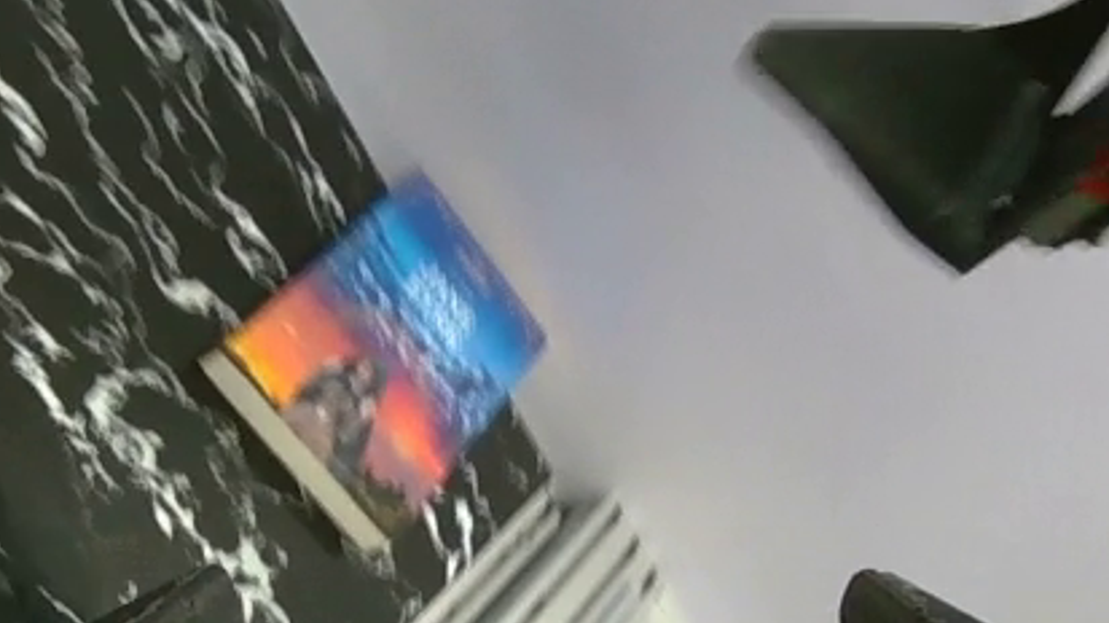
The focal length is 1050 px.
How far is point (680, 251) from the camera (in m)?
0.660
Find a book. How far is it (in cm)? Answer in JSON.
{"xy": [371, 371], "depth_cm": 62.4}
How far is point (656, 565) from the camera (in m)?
0.822
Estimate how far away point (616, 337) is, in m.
0.719
